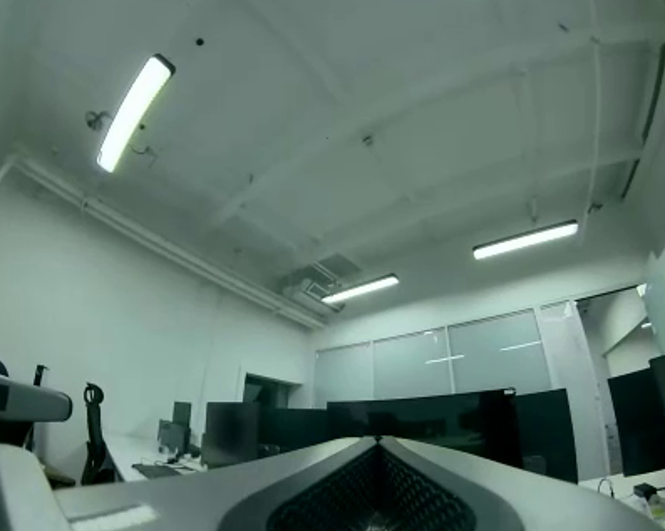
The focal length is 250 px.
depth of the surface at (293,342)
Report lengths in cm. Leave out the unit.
423.7
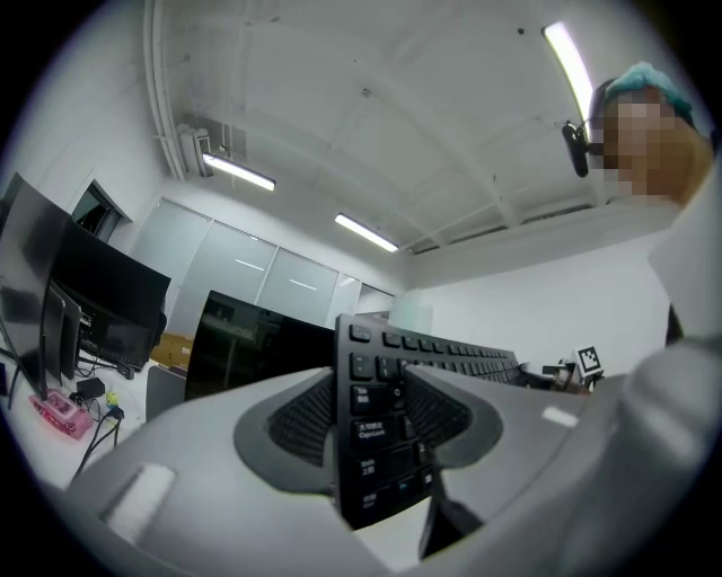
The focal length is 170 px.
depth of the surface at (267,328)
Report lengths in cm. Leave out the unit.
24.9
